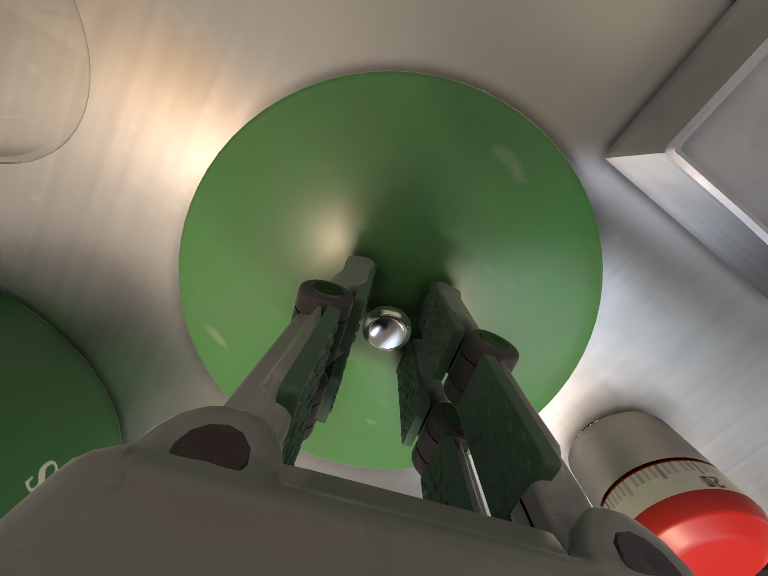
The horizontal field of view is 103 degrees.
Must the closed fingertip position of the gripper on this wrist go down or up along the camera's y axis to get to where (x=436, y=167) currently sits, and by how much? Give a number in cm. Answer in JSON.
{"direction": "up", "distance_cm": 6.9}

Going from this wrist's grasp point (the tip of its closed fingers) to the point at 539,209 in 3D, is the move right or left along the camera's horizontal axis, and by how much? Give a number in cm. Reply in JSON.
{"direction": "right", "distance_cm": 6.4}

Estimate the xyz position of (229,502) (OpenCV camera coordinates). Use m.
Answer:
(-0.015, 0.020, 0.029)

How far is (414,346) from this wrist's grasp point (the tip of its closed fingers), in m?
0.018

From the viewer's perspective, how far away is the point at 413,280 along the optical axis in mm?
138

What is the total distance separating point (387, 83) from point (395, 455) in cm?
18.2

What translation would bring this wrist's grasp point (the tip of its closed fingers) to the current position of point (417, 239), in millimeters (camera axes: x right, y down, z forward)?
(13, -42, 5)

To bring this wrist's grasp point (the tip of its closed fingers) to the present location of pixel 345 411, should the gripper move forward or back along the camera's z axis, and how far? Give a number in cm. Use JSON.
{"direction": "forward", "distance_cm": 3.7}

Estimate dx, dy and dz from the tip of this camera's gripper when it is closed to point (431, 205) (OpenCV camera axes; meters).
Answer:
(0.019, -0.055, 0.000)

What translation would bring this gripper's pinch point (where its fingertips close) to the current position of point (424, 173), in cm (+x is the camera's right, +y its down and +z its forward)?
(1.5, -6.7, -0.4)

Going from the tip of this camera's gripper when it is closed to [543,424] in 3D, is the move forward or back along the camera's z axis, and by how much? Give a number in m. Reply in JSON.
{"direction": "back", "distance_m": 0.065}

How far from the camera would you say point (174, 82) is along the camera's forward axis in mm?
130

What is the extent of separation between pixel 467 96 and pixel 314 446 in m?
0.186

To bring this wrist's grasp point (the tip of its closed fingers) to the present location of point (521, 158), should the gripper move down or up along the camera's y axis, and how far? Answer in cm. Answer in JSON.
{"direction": "up", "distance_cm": 7.2}

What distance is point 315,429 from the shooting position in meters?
0.170

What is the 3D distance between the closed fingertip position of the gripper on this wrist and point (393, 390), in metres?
0.045

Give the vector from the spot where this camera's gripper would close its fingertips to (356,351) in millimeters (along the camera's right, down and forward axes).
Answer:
(-15, 10, 24)

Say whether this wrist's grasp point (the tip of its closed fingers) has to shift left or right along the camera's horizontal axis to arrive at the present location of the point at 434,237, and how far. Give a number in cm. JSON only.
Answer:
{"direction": "right", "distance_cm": 2.0}

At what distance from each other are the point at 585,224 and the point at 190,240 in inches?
6.75

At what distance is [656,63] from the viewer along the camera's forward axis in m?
0.124
